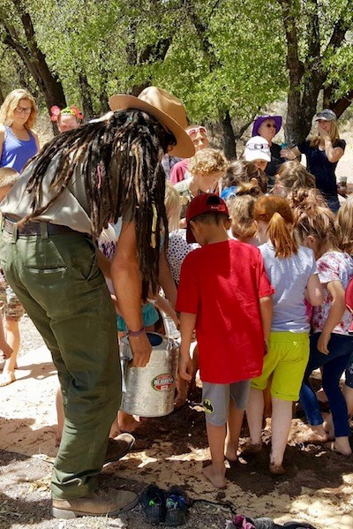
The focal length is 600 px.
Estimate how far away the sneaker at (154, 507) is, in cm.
293.2
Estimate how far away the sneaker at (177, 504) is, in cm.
292.6
